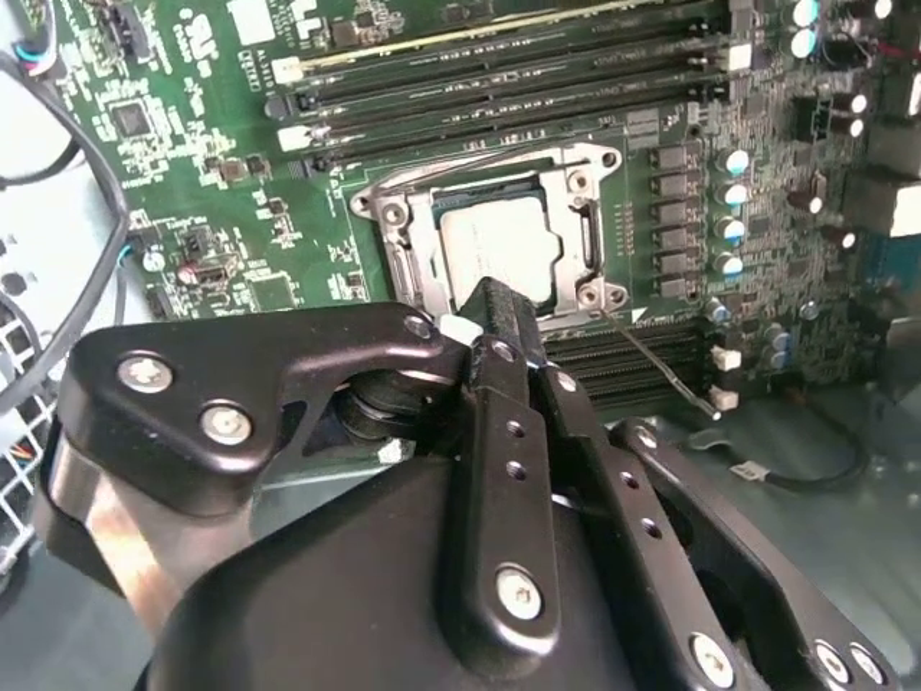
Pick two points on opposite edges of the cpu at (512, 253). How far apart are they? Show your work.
Real span ≈ 4.5 cm
Endpoints: (446, 264), (560, 246)
Apparent span = √((560 − 446)² + (264 − 246)²) = 115 px
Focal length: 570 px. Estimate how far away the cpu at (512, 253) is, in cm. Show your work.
Distance = focal length × real span ÷ apparent span = 570 × 4.5 ÷ 115 = 22.3 cm
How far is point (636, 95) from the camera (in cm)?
20.5
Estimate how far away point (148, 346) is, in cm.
7.4
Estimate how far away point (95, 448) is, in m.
0.067
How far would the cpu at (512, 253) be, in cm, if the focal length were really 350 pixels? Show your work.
Distance = focal length × real span ÷ apparent span = 350 × 4.5 ÷ 115 = 13.7 cm
